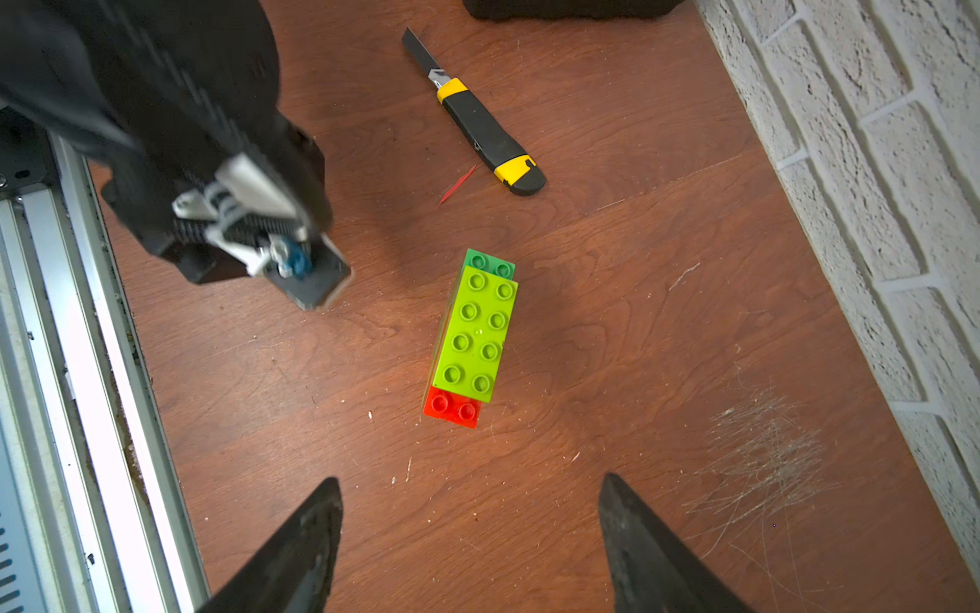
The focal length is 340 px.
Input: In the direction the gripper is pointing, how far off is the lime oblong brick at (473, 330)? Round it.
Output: Approx. 0.09m
